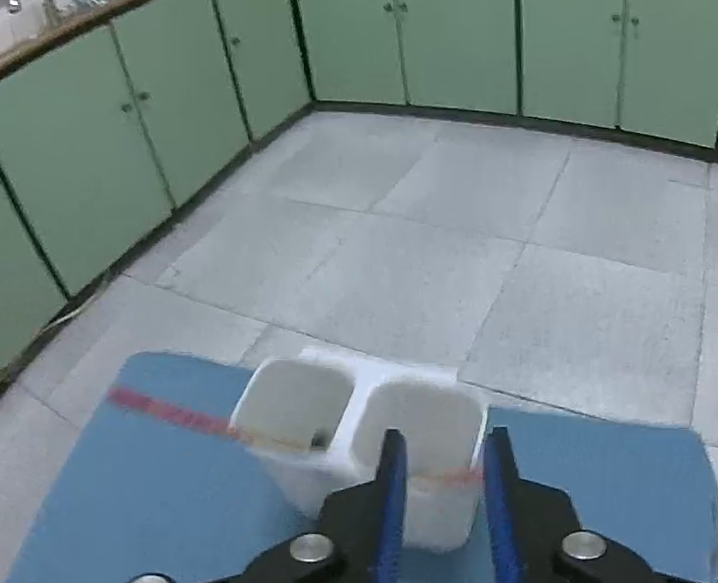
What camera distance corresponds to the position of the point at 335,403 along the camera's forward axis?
0.35m

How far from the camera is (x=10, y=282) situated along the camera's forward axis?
4.243 ft

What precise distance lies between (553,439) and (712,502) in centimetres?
14.3

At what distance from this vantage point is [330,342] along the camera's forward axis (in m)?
1.25

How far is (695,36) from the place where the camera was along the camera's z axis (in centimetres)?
130.4

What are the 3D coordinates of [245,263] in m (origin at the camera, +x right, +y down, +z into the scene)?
(-0.332, -0.083, 1.548)

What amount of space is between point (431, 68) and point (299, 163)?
2.022ft

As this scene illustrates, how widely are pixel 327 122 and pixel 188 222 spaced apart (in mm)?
773

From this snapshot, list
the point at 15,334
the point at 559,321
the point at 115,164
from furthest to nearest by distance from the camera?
the point at 115,164
the point at 15,334
the point at 559,321

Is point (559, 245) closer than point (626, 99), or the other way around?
point (559, 245)

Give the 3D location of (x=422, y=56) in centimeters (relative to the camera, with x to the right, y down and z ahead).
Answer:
(21.8, -89.8, 190.5)

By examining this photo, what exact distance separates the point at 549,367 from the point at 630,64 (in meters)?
1.12

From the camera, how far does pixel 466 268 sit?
1.36m

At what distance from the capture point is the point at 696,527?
1.031ft

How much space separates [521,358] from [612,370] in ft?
0.66

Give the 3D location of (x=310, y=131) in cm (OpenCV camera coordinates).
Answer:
(-21.4, -65.9, 216.5)

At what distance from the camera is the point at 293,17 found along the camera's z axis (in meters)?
2.04

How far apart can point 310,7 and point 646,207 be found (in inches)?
59.74

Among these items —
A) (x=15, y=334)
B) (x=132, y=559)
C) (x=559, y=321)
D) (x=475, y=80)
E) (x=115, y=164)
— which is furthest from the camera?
(x=475, y=80)

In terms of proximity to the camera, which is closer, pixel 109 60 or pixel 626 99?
pixel 109 60

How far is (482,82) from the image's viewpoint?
1855mm

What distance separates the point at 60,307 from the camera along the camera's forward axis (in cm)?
146.7

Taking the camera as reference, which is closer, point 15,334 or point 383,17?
point 15,334
